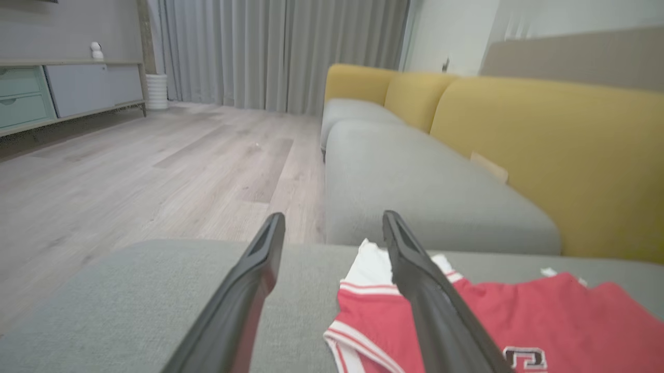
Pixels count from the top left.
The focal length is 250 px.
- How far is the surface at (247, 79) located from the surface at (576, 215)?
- ~357.5 cm.
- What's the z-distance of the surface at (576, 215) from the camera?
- ~62.3 cm.
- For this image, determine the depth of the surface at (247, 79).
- ~330.6 cm.
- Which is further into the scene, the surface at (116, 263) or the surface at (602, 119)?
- The surface at (602, 119).
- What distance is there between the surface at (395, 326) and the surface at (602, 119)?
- ~76.8 cm.
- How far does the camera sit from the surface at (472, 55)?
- ~167.8 cm.
